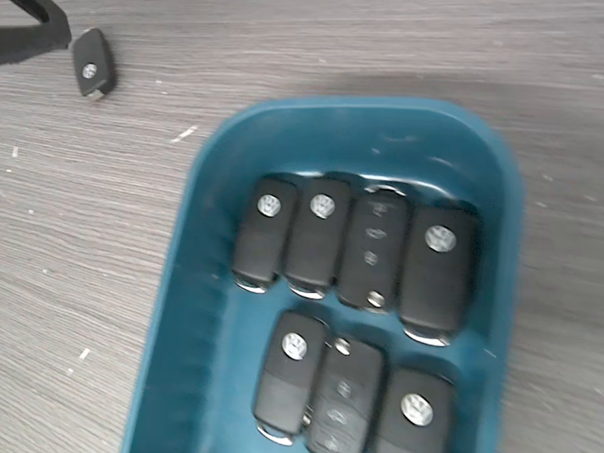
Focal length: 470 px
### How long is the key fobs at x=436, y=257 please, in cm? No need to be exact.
6 cm

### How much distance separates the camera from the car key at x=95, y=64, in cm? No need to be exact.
42 cm

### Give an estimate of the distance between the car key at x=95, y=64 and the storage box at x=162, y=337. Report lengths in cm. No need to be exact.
27 cm

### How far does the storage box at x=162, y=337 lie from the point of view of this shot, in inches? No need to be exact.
10 in

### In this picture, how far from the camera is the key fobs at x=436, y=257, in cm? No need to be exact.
24 cm

